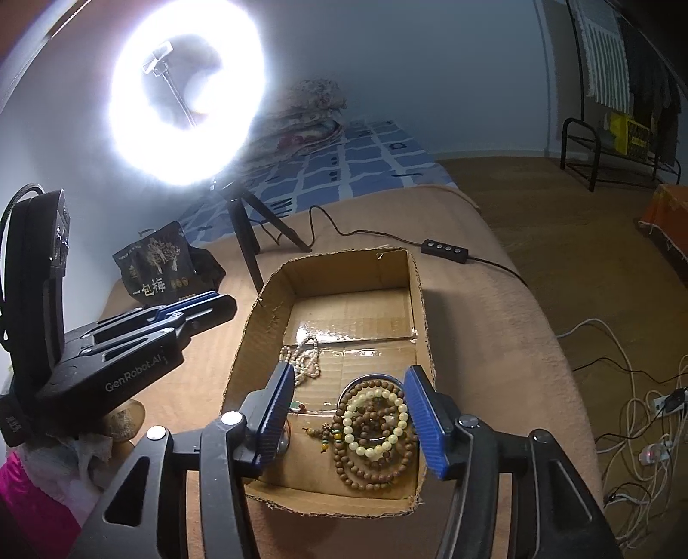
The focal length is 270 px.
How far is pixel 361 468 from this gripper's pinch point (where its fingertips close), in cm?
12.4

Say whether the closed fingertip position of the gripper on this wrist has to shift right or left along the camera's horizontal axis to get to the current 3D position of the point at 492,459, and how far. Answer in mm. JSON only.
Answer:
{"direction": "right", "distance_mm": 40}

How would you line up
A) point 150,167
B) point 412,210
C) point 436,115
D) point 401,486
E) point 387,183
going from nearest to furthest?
1. point 401,486
2. point 150,167
3. point 412,210
4. point 387,183
5. point 436,115

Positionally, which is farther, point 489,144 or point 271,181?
point 489,144

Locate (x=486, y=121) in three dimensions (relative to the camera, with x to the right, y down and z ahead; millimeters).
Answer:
(882, -1117, 1213)

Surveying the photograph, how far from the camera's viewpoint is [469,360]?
0.805 ft

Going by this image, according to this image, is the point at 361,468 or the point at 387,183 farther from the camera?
the point at 387,183

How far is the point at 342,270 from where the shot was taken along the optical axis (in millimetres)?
321

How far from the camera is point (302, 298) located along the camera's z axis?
0.354 meters

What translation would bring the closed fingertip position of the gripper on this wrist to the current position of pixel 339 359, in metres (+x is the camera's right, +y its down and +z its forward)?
(-0.008, 0.028, 0.150)

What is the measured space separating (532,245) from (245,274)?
37.16 inches

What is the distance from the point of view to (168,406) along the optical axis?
0.947 feet

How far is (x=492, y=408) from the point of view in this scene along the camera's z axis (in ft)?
0.675

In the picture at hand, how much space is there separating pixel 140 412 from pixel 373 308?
26.0 cm

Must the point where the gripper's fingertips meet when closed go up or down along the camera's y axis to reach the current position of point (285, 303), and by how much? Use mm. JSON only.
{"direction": "up", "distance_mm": 31}

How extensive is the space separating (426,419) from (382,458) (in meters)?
0.138

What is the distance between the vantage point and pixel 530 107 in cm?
105.6

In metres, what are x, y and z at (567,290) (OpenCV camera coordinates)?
(0.701, -0.030, 0.621)

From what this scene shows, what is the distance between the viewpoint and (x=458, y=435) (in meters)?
0.073

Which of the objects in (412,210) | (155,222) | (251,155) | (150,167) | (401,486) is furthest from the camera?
(251,155)

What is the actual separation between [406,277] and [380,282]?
1.31 inches

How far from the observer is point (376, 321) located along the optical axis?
0.300 meters

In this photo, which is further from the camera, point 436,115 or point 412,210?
point 436,115

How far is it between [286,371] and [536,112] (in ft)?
6.729

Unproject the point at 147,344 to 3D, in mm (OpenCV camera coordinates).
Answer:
(-84, 19, 88)

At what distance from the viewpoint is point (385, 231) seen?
0.435m

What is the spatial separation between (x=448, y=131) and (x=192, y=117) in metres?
1.562
